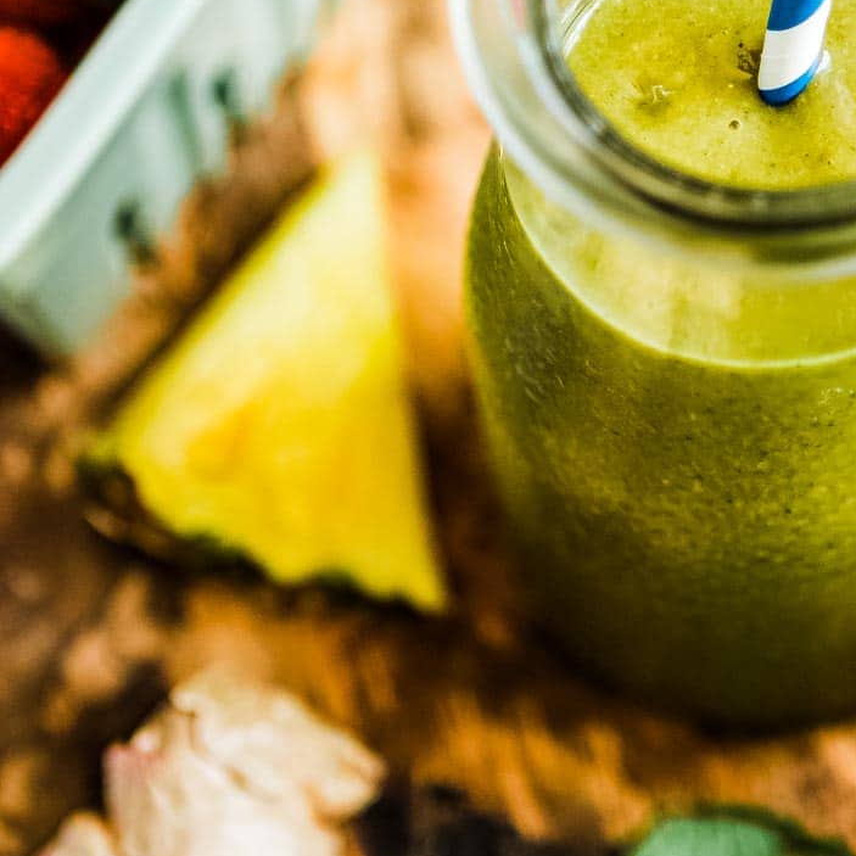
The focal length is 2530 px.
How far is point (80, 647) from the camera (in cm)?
33.4
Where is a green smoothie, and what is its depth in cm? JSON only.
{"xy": [754, 382], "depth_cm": 26.2}
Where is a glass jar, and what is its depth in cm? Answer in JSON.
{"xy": [765, 325], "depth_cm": 26.2}
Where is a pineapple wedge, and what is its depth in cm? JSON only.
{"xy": [291, 409], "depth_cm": 34.1}
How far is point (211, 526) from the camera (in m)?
0.332
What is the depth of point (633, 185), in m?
0.247
